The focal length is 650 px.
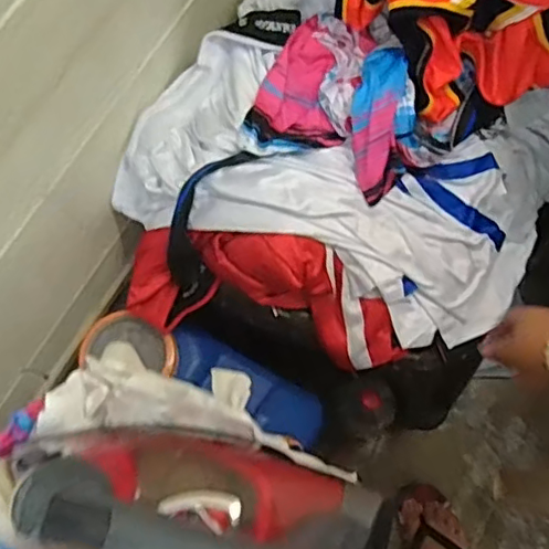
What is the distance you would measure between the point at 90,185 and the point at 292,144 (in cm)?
25.5

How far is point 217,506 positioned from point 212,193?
1.355 ft

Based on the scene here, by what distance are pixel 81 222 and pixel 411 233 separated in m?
0.421

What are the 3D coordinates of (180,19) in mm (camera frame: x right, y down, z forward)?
(-114, -320, 817)

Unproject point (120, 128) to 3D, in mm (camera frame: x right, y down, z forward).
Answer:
(-184, -180, 809)

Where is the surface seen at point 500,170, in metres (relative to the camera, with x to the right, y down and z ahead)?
(0.289, -0.133, 0.805)

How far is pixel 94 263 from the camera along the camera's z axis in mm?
957

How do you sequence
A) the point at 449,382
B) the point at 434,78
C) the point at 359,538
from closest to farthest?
1. the point at 359,538
2. the point at 434,78
3. the point at 449,382

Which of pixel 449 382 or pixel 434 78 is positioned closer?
pixel 434 78

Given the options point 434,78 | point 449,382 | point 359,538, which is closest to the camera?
point 359,538

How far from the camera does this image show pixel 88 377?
575 mm

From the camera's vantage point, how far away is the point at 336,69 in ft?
2.598

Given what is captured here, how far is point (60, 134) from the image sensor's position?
2.334 feet

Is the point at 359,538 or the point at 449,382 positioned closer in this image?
the point at 359,538

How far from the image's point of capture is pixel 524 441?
3.845 feet

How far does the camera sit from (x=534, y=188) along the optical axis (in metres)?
0.842

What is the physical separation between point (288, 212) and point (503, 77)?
11.78 inches

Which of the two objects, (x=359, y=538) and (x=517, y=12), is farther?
(x=517, y=12)

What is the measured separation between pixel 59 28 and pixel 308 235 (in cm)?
33.5

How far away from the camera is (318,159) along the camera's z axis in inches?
30.75

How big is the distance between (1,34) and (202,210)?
0.291 meters

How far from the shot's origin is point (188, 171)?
791mm

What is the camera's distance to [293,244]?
0.754 m
